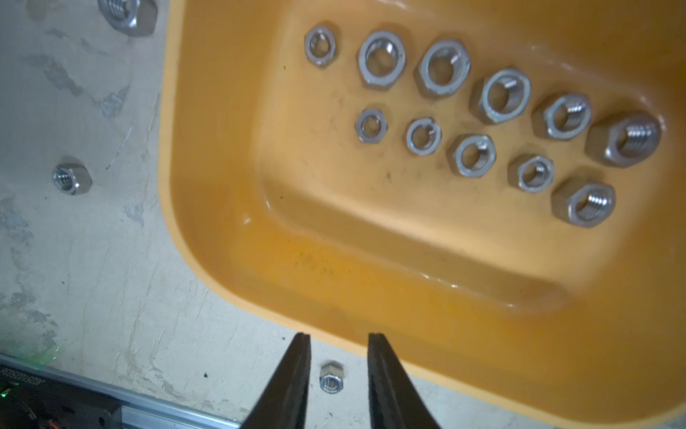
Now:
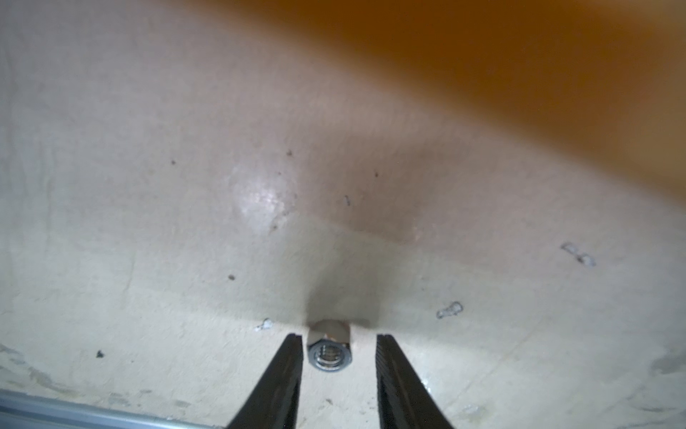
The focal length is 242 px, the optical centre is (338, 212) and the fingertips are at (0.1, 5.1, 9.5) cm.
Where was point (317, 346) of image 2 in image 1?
[324, 378]
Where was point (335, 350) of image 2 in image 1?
[334, 381]
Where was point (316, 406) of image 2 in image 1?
[323, 417]
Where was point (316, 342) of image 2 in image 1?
[324, 375]
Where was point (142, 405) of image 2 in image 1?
[220, 409]
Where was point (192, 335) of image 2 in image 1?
[258, 368]
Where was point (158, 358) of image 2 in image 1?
[236, 380]
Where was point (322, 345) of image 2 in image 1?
[327, 378]
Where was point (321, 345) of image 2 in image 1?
[326, 378]
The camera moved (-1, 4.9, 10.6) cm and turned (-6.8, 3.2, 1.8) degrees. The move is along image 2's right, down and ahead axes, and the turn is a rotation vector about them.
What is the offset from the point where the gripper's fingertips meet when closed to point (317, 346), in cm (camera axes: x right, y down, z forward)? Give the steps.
In image 1: (324, 378)
Lens distortion: small
Without the rotation = (324, 378) rotated by (6.8, -3.2, -1.8) degrees = (316, 340)
Disparity in y = 340 - 346 = -6 px, too small to triangulate
Depth: about 9.8 cm
Right of the camera: about -0.9 cm
Down from the camera: about 5.1 cm
Offset = (right, down, depth) - fingertips = (-0.9, 5.1, 9.8) - (0.1, 5.1, 9.5) = (-1.0, 0.0, 0.3) cm
Would closing now pinch that exact spot? yes
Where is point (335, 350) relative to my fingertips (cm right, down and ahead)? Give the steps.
In image 1: (334, 381)
Lens distortion: small
Without the rotation = (334, 381) rotated by (6.8, -3.2, -1.8) degrees = (326, 342)
Disparity in x = 326 - 335 = -9 px, too small to triangulate
Depth: about 10.1 cm
Right of the camera: about -0.1 cm
Down from the camera: about 5.4 cm
Offset = (right, down, depth) - fingertips = (-0.1, 5.4, 10.1) - (0.1, 5.1, 9.5) = (-0.2, 0.3, 0.6) cm
Would closing now pinch that exact spot? yes
